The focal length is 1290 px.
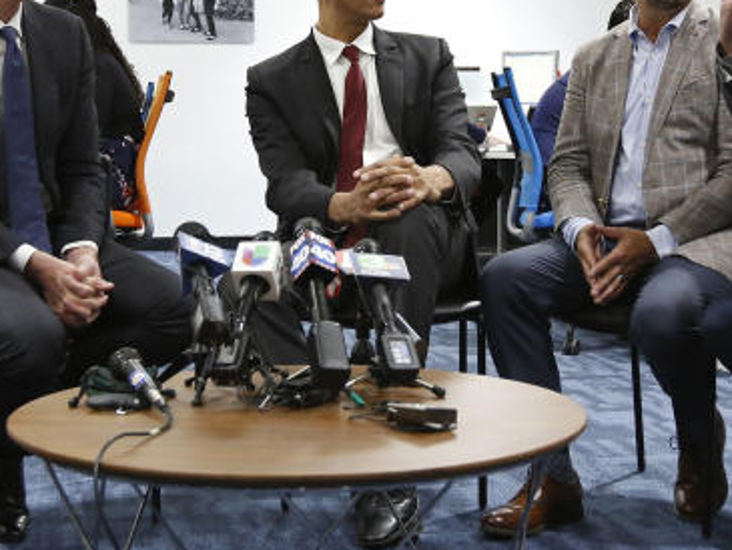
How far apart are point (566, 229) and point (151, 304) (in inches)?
35.9

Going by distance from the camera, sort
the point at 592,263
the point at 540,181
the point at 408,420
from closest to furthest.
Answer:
the point at 408,420, the point at 592,263, the point at 540,181

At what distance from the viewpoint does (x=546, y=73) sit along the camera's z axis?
289 inches

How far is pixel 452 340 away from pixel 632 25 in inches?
110

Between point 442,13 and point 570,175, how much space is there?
5925mm

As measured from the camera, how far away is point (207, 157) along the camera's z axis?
8.57 meters

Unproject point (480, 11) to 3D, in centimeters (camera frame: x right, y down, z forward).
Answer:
(79, -182, 879)

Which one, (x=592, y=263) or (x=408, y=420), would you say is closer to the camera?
(x=408, y=420)

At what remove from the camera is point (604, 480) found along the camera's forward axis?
320 cm

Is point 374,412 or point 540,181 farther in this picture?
point 540,181

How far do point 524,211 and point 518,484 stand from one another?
5.18 feet

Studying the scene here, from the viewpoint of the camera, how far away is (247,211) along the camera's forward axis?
8.71m

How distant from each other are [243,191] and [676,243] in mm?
6083

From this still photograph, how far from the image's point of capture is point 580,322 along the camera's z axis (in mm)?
2858

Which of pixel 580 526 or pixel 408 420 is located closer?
pixel 408 420

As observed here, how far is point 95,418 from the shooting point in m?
1.84

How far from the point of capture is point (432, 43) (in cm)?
315

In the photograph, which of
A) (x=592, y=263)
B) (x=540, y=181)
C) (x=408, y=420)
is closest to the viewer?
(x=408, y=420)

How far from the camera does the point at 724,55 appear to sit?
8.59 feet

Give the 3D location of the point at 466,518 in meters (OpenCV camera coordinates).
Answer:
(0.22, 0.53, 2.86)

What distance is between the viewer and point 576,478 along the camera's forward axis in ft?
9.37

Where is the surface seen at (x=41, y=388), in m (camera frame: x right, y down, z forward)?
(-0.62, 0.21, 2.49)

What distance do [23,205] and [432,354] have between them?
98.0 inches
